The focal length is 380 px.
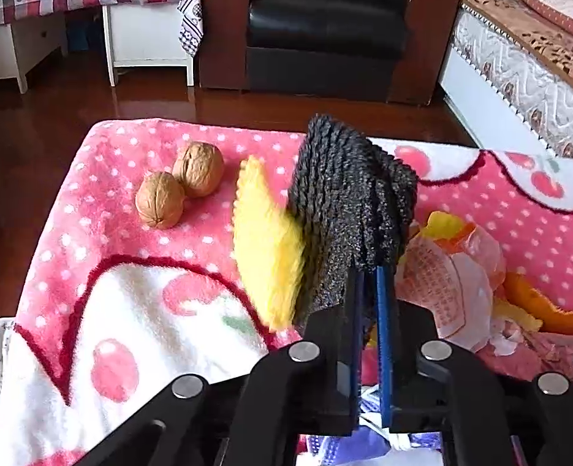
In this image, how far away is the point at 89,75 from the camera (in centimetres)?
144.4

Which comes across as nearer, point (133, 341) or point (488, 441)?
point (488, 441)

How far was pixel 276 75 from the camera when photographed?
4.144 feet

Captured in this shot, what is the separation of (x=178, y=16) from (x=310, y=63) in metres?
0.517

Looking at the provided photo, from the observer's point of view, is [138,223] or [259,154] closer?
[138,223]

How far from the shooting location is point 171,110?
1264mm

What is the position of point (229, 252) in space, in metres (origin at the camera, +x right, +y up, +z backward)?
(-0.034, -0.012, -0.226)

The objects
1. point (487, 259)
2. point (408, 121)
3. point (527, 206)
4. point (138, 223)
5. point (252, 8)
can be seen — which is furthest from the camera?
point (408, 121)

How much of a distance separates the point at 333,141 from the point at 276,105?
4.010ft

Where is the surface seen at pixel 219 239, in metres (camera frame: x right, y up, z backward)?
(-0.042, -0.005, -0.232)

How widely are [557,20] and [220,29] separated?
1.142 meters

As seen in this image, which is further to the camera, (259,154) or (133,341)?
(259,154)

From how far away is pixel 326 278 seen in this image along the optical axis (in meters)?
0.139

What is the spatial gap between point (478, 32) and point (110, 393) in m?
1.268

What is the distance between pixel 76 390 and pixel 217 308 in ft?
0.303

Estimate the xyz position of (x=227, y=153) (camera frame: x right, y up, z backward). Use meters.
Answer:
(-0.045, 0.057, -0.276)

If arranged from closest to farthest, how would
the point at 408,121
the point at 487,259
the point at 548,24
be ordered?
the point at 487,259 → the point at 548,24 → the point at 408,121

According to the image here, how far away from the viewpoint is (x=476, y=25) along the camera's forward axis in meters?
0.965

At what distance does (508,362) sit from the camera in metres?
0.137

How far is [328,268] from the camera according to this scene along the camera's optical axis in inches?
5.41

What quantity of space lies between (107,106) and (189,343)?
1.361m

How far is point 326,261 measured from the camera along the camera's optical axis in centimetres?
13.9

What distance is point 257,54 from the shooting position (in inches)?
47.41
